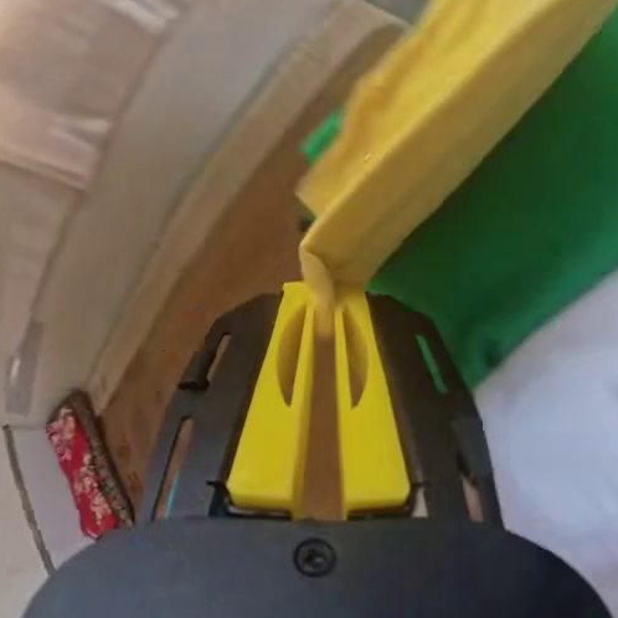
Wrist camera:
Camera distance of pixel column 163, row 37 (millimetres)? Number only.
440

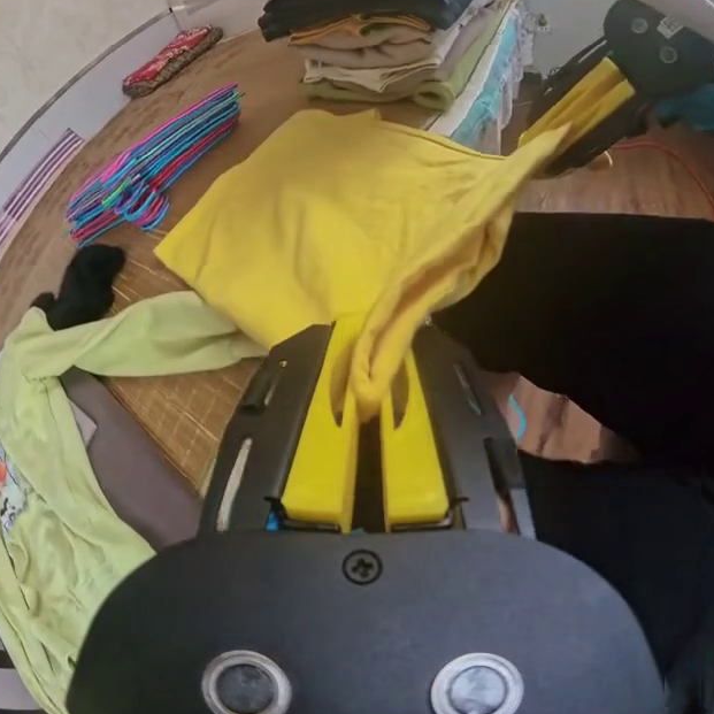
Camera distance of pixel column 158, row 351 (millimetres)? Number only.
332

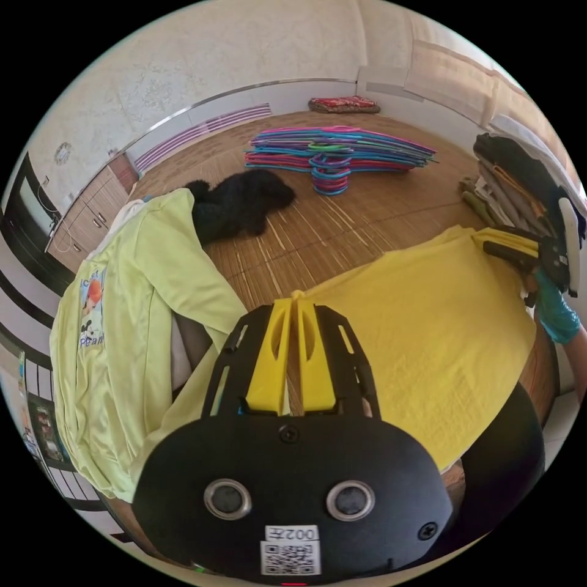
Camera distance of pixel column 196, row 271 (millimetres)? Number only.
178

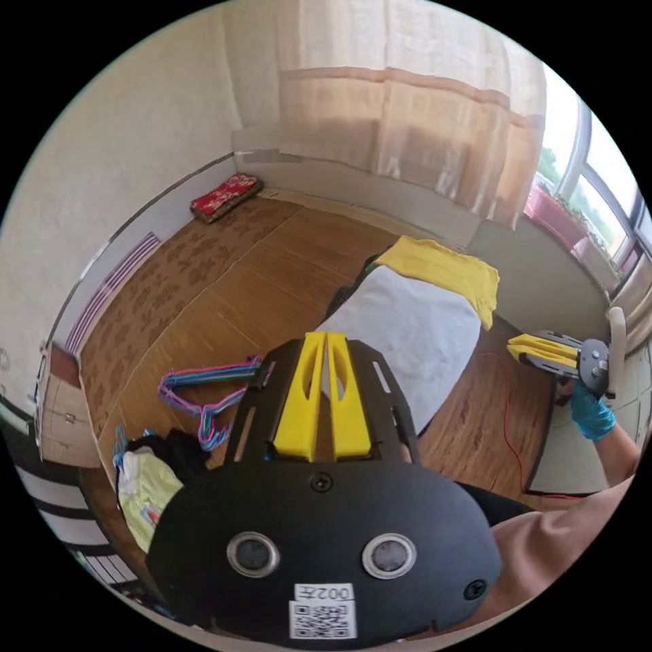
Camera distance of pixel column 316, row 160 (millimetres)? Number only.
963

